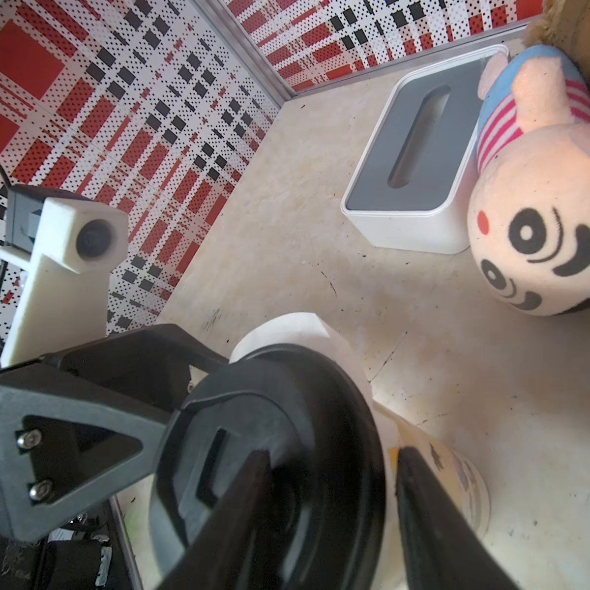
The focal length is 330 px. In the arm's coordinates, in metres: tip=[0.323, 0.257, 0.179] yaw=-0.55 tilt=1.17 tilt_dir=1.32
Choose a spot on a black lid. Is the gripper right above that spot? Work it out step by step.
Black lid: pixel (283, 404)
Where the gripper would land: (332, 478)
Gap right in the image: about -0.011 m
Gap up in the image: about 0.019 m
Image right, in the arm's axes = (cos(yaw), sin(yaw)) = (cos(-0.55), sin(-0.55)) = (0.853, -0.523)
Image up, in the arm's axes = (-sin(yaw), cos(yaw)) = (0.523, 0.853)
Move = gap right * image right + gap up * image up = -0.011 * (0.853, -0.523) + 0.019 * (0.523, 0.853) = (0.001, 0.022) m
New position = tip + move = (0.323, 0.257) + (0.001, 0.022) = (0.324, 0.279) m
Length of the move = sqrt(0.001^2 + 0.022^2) = 0.022 m
Lined up (within 0.02 m)? 0.022 >= 0.02, so no
